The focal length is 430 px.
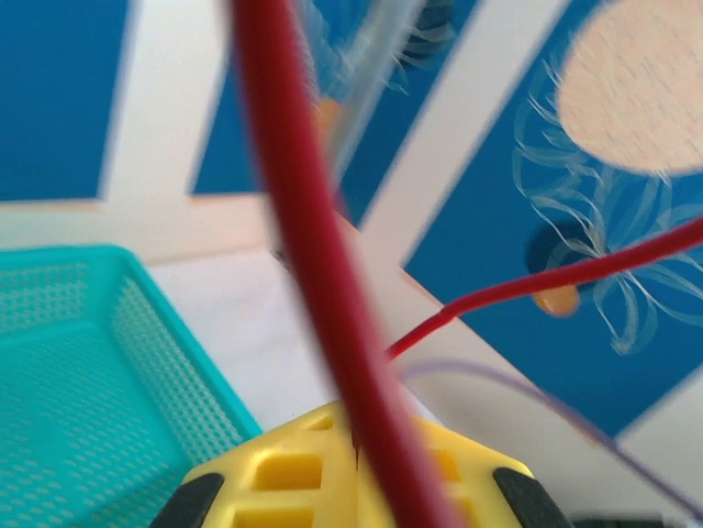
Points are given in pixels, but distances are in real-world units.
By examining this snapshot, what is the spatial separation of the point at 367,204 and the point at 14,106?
0.531 metres

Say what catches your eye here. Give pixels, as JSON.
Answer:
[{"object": "red cable", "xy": [319, 297]}]

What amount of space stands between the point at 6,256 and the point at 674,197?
30.24 inches

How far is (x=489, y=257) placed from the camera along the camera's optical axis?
2.239ft

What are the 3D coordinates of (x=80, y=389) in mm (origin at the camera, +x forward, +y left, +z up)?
(477, 303, -141)

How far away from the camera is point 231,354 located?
61.9cm

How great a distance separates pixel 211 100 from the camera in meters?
0.584

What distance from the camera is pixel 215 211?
721 millimetres

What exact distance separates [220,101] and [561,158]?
1.578 feet

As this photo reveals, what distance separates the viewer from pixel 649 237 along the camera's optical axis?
0.547 metres

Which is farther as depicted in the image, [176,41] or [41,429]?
[176,41]

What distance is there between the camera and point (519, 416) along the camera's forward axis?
687 mm

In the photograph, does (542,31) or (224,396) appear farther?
(542,31)

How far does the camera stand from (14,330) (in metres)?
0.484

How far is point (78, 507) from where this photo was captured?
391 millimetres

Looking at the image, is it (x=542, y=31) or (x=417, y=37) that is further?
(x=417, y=37)

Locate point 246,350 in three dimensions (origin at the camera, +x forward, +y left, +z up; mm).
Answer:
(637, 156, -128)

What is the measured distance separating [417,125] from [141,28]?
1.412 ft
